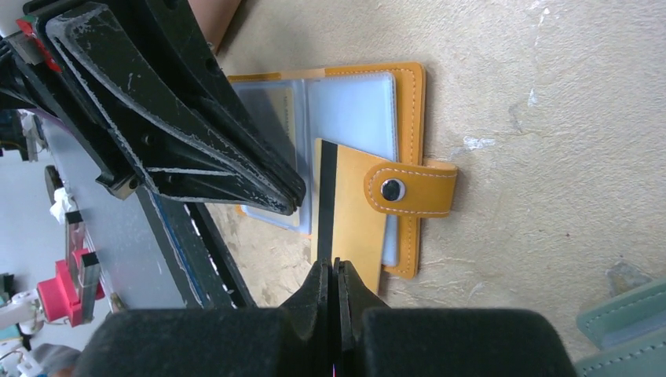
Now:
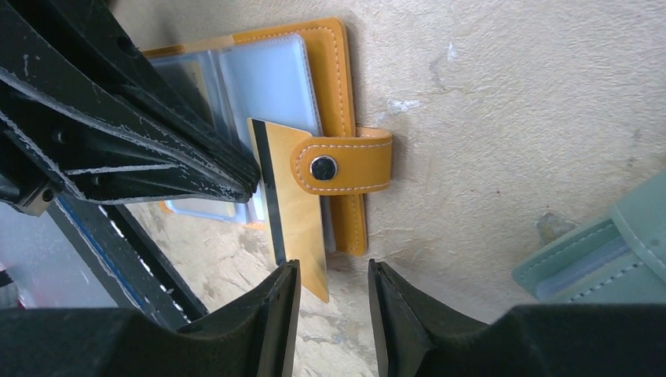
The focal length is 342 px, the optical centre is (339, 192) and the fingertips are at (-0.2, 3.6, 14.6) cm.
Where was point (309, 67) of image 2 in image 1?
[396, 100]
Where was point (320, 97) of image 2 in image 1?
[401, 128]
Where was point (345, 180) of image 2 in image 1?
[410, 203]
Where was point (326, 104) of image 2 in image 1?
[406, 134]
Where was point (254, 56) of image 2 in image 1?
[342, 87]
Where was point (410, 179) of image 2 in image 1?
[477, 212]
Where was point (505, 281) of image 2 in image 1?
[568, 328]
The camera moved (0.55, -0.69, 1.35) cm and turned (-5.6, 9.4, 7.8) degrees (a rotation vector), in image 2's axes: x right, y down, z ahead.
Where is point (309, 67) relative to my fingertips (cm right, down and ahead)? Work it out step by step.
Match in image 1: (396, 100)
Lens distortion: small
With the camera's turn undone = (396, 100) rotated by (5.6, -9.4, -7.8) degrees = (325, 61)
Shift in x = 325 - 309 = 16 px
Pixels from centre = 325 - 339 = -14 px
Depth = (focal length * move right - pixels from centre * move ahead) / shift = (342 * 0.55 - (-14) * 1.35) / 16 = (188.1 - (-18.9)) / 16 = 207 / 16 = 12.9 cm
Right of the camera = (x - centre x) * depth / focal length = (309 - 339) * 12.9 / 342 = -1.1 cm
Down from the camera = (y - centre y) * depth / focal length = (67 - 192) * 12.9 / 342 = -4.7 cm
Offset = (right, down, depth) - fingertips = (-1.1, -4.7, 12.9) - (-0.2, 3.6, 14.6) = (-0.9, -8.3, -1.7) cm
Between the fingers? no
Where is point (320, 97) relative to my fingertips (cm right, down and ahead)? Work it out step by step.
Match in image 1: (401, 128)
Lens distortion: small
With the camera's turn undone = (401, 128) rotated by (5.6, -9.4, -7.8) degrees = (334, 90)
Shift in x = 334 - 320 = 14 px
Pixels from centre = 334 - 339 = -5 px
Depth = (focal length * move right - pixels from centre * move ahead) / shift = (342 * 0.55 - (-5) * 1.35) / 14 = (188.1 - (-6.75)) / 14 = 194.85 / 14 = 13.9 cm
Right of the camera = (x - centre x) * depth / focal length = (320 - 339) * 13.9 / 342 = -0.8 cm
Down from the camera = (y - centre y) * depth / focal length = (97 - 192) * 13.9 / 342 = -3.9 cm
Offset = (right, down, depth) - fingertips = (-0.8, -3.9, 13.9) - (-0.2, 3.6, 14.6) = (-0.6, -7.5, -0.7) cm
Between the fingers? no
